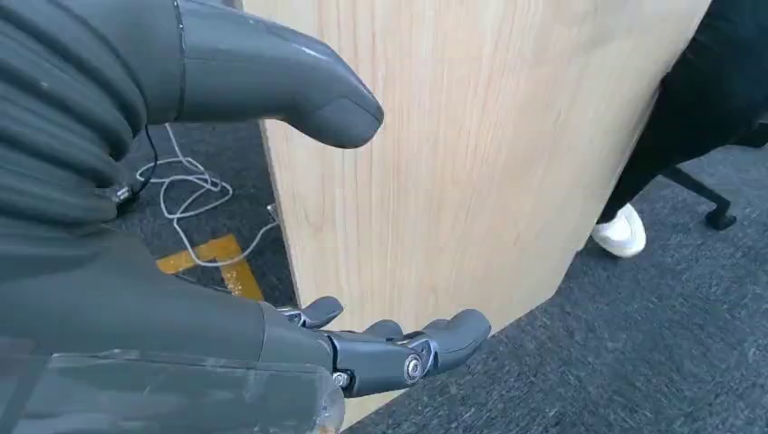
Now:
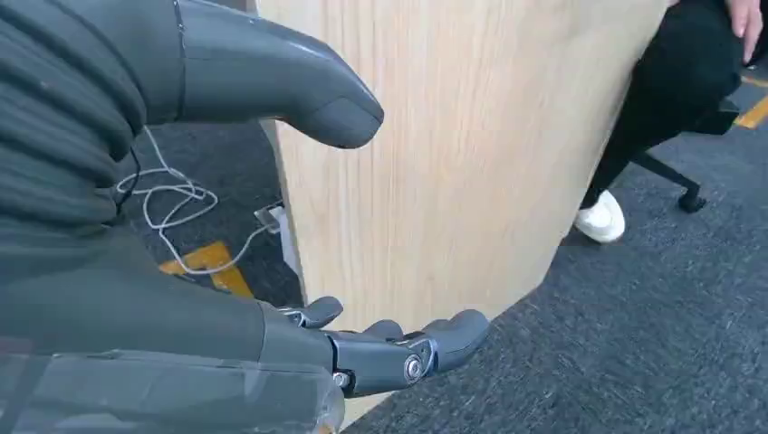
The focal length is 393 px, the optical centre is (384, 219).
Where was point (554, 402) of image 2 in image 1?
[557, 421]
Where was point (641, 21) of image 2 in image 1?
[672, 30]
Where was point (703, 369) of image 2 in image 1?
[719, 398]
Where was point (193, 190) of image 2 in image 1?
[209, 181]
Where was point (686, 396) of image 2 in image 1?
[699, 425]
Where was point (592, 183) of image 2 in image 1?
[612, 197]
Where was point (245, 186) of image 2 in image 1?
[260, 180]
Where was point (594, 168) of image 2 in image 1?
[614, 181]
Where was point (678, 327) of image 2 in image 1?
[696, 351]
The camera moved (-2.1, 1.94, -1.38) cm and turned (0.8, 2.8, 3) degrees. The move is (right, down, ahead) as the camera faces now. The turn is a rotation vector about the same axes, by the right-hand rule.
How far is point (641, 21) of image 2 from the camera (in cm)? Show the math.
Match in image 1: (672, 30)
Lens distortion: small
Corrected for the turn = (672, 30) rotated by (-0.8, -2.8, -3) degrees = (632, 29)
Parallax in x = 632 − 641 = -9 px, too small to triangulate
Depth ≈ 54.6 cm
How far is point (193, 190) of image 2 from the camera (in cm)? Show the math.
Match in image 1: (209, 181)
Lens distortion: small
Corrected for the turn = (209, 181) rotated by (-0.8, -2.8, -3) degrees = (184, 196)
Parallax in x = 184 − 193 = -9 px, too small to triangulate
Depth ≈ 124.5 cm
